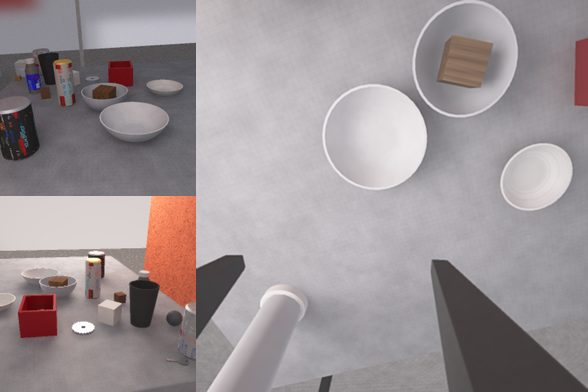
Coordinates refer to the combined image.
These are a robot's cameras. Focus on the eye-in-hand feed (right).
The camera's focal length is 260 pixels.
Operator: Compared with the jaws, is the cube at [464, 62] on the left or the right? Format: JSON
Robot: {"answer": "right"}
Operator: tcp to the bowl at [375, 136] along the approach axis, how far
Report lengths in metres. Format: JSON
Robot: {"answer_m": 0.335}
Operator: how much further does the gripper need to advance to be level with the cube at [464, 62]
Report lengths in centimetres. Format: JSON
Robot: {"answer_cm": 28.1}
